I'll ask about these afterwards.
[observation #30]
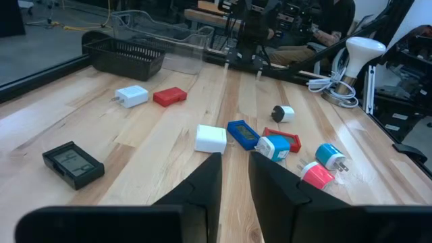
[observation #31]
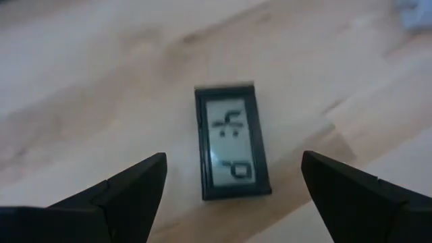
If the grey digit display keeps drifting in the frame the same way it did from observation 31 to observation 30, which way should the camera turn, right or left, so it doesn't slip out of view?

Left

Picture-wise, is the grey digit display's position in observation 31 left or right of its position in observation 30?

Right

